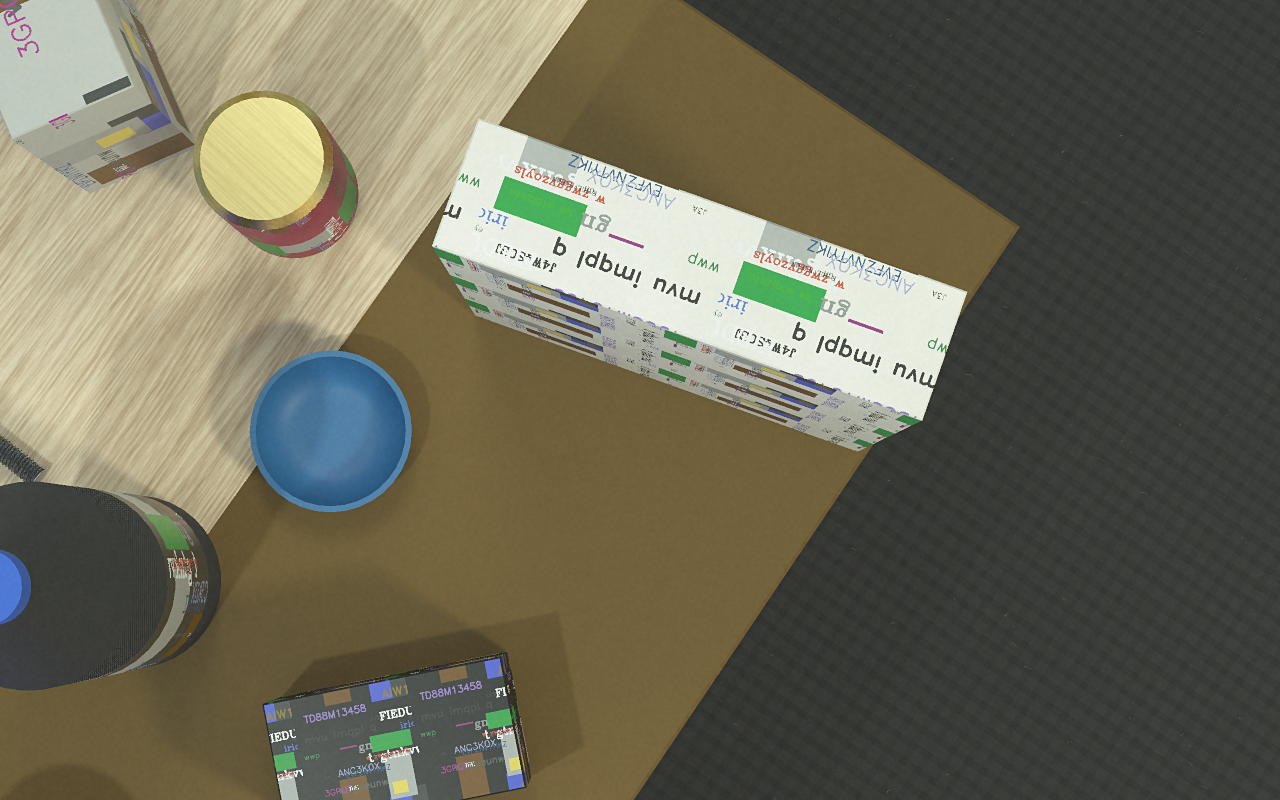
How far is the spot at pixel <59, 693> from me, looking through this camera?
roughly 1.32 m
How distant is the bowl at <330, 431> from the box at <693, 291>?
roughly 0.34 m
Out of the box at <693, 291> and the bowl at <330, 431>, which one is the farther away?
the bowl
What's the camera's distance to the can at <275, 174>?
roughly 1.21 m
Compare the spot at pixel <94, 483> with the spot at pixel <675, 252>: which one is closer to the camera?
the spot at pixel <675, 252>
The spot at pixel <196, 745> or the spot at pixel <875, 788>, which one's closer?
the spot at pixel <196, 745>
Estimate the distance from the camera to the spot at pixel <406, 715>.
roughly 1.25 m
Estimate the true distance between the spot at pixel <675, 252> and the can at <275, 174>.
roughly 0.26 m
